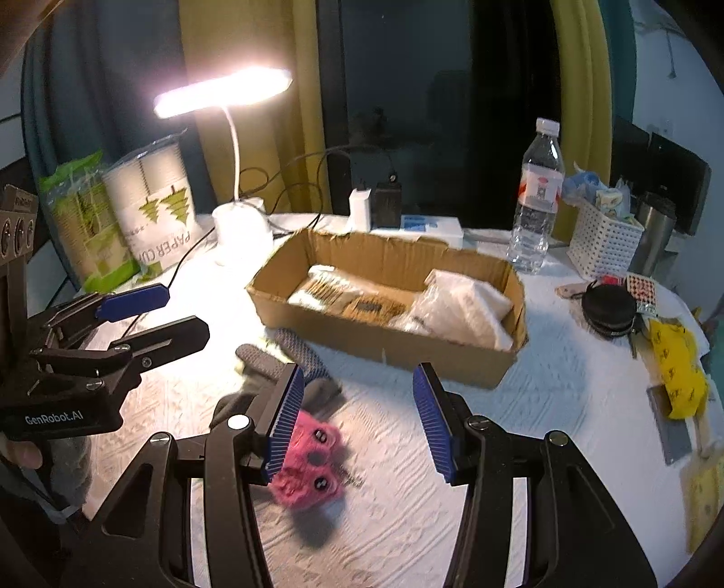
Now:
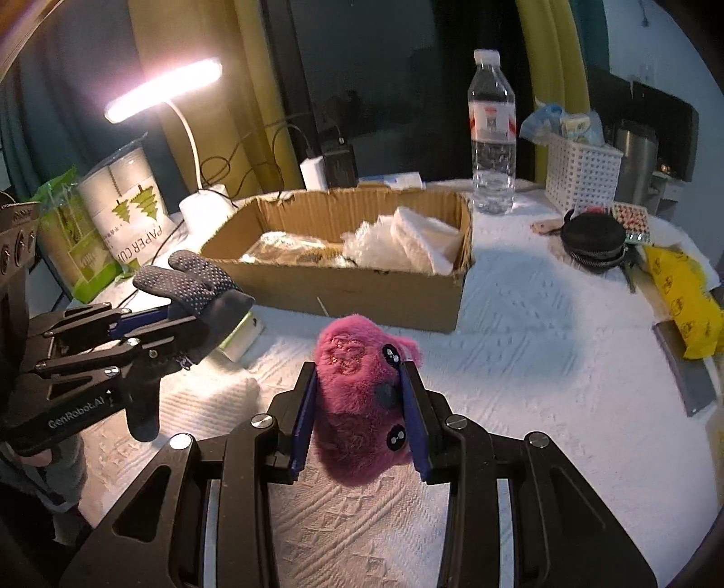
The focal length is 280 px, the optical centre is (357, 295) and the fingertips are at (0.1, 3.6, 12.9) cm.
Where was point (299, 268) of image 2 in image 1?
[371, 327]
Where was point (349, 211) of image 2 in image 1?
[404, 259]
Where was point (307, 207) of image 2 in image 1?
[362, 248]
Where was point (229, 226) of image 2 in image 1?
[279, 258]
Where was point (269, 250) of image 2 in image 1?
[324, 290]
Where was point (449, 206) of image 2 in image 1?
[498, 272]
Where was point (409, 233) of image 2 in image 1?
[478, 307]
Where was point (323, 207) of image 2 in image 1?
[378, 251]
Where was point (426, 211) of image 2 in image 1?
[477, 273]
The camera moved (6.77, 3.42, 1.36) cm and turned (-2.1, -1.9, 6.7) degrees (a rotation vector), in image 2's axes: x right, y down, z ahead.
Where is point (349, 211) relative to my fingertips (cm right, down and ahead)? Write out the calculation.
In image 1: (404, 259)
Lens distortion: small
With the camera's turn undone = (404, 259) rotated by (2.1, 1.9, -6.7) degrees = (409, 242)
Disparity in x = 409 - 349 = 60 px
Pixels from centre = 409 - 357 = 52 px
Depth = (focal length · move right - pixels from centre · move ahead) / disparity = (280 · 6.77 - 52 · 1.36) / 60 = (1895.6 - 70.72) / 60 = 1824.88 / 60 = 30.4 cm
Right of the camera ≈ -0.9 cm
Down from the camera ≈ -9.6 cm
Offset = (right, down, depth) - fingertips = (-0.9, -9.6, 30.4) - (0.1, 3.6, 12.9) = (-1.0, -13.2, 17.5) cm
Between the fingers? no
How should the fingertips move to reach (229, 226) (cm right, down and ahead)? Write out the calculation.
In image 1: (279, 258)
Lens distortion: too large to triangulate
Estimated depth ≈ 30.0 cm
Right of the camera ≈ -15.2 cm
Down from the camera ≈ -8.2 cm
Offset = (right, down, depth) - fingertips = (-15.2, -8.2, 30.0) - (0.1, 3.6, 12.9) = (-15.3, -11.8, 17.1) cm
Between the fingers? no
